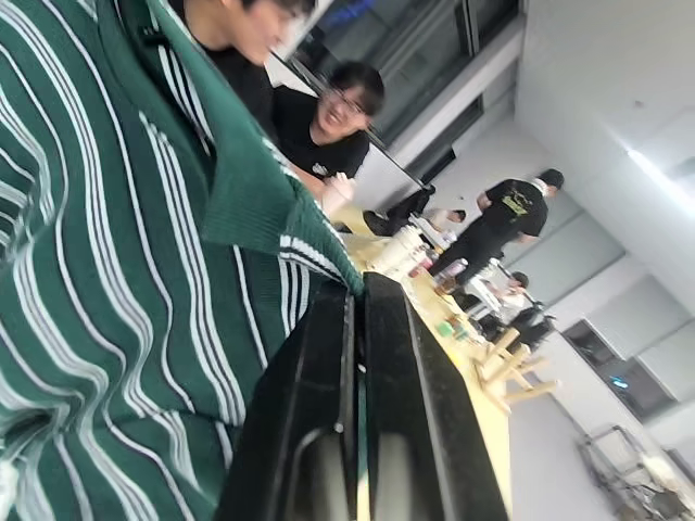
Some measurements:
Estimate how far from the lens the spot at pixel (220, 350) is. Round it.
Depth: 0.12 m.
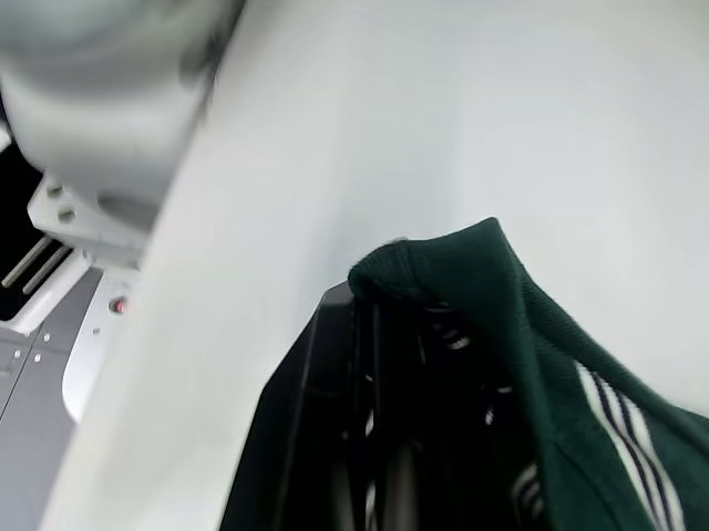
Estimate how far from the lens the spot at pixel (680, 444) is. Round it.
Depth: 0.12 m.
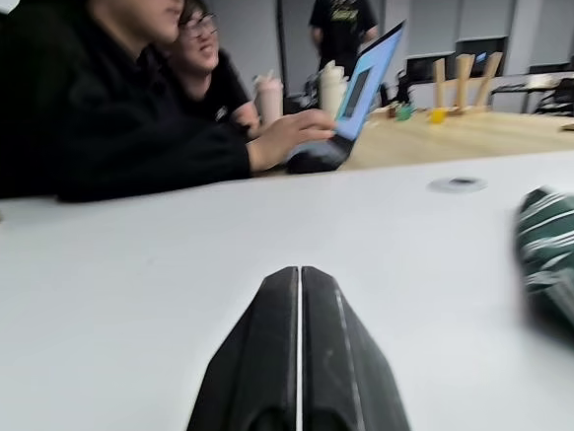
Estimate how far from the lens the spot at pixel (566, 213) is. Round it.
Depth: 0.19 m.
